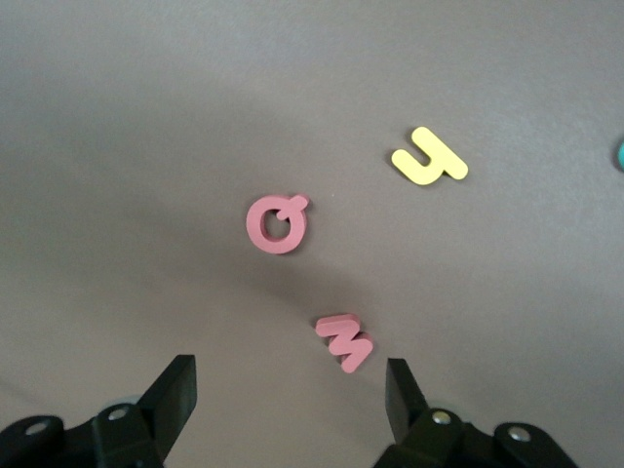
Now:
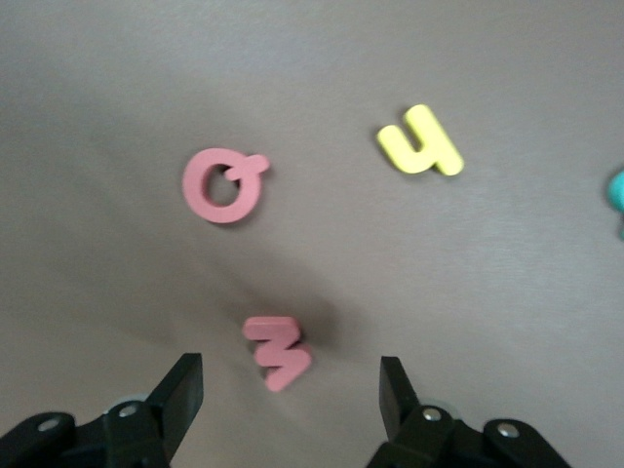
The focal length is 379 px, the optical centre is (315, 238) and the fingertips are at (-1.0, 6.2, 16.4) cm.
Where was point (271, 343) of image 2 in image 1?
[339, 337]
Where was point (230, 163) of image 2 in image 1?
[279, 207]
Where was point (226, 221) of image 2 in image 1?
[285, 251]
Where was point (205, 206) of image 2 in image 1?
[267, 243]
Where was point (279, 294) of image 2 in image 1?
[338, 298]
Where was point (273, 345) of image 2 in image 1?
[341, 338]
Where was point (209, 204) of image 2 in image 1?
[269, 241]
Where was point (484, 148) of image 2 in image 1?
[488, 146]
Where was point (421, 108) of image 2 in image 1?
[423, 130]
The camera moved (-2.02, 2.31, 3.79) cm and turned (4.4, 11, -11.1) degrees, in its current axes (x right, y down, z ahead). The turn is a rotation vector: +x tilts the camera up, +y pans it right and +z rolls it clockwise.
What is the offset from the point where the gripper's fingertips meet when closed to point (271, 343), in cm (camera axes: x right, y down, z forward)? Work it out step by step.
In image 1: (339, 337)
Lens distortion: small
Corrected for the turn = (339, 337) rotated by (-4.4, -11, 11.1) degrees = (243, 366)
Shift in x = 243 - 271 = -28 px
Pixels from centre = 243 - 315 = -72 px
Depth = (focal length * move right - pixels from centre * move ahead) / shift = (379 * (-2.02) - (-72) * 3.79) / (-28) = (-765.58 - (-272.88)) / (-28) = -492.7 / (-28) = 17.6 cm
Right of the camera = (x - centre x) * depth / focal length = (271 - 315) * 17.6 / 379 = -2.0 cm
Down from the camera = (y - centre y) * depth / focal length = (343 - 238) * 17.6 / 379 = 4.9 cm
Offset = (right, down, depth) - fingertips = (-2.0, 4.9, 17.6) - (-1.0, 6.2, 16.4) = (-1.0, -1.3, 1.2) cm
Would closing now pinch that exact spot? maybe
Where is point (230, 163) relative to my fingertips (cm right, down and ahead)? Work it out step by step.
In image 1: (279, 207)
Lens distortion: small
Corrected for the turn = (279, 207) rotated by (-4.4, -11, 11.1) degrees = (208, 222)
Shift in y = 222 - 163 = 59 px
Pixels from centre = 222 - 238 = -16 px
Depth = (focal length * move down - pixels from centre * move ahead) / shift = (379 * 2.31 - (-16) * 3.79) / 59 = (875.49 - (-60.64)) / 59 = 936.13 / 59 = 15.9 cm
Right of the camera = (x - centre x) * depth / focal length = (230 - 315) * 15.9 / 379 = -3.6 cm
Down from the camera = (y - centre y) * depth / focal length = (163 - 238) * 15.9 / 379 = -3.1 cm
Offset = (right, down, depth) - fingertips = (-3.6, -3.1, 15.9) - (-1.0, 6.2, 16.4) = (-2.6, -9.3, -0.5) cm
Would closing now pinch that exact spot? no
